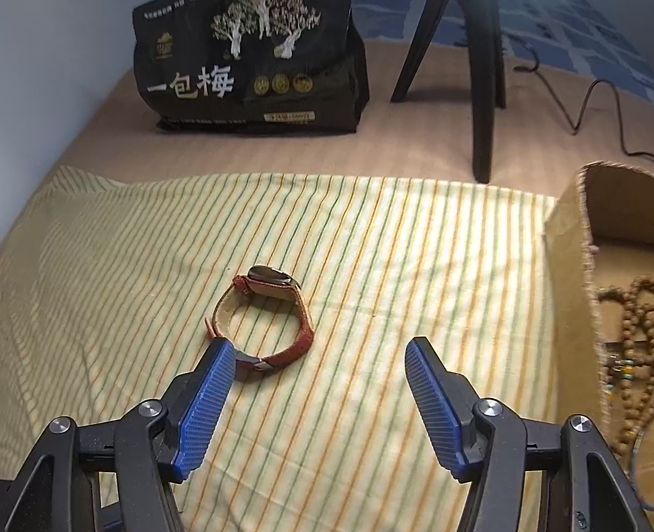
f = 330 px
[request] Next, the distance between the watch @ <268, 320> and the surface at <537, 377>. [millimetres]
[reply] 160mm
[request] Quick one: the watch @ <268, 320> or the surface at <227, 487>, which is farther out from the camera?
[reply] the watch @ <268, 320>
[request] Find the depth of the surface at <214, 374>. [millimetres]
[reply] 93mm
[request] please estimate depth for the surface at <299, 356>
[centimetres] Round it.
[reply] 18cm
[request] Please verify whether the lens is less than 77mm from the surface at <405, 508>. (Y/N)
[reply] N
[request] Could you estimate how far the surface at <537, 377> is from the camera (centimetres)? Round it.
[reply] 15cm
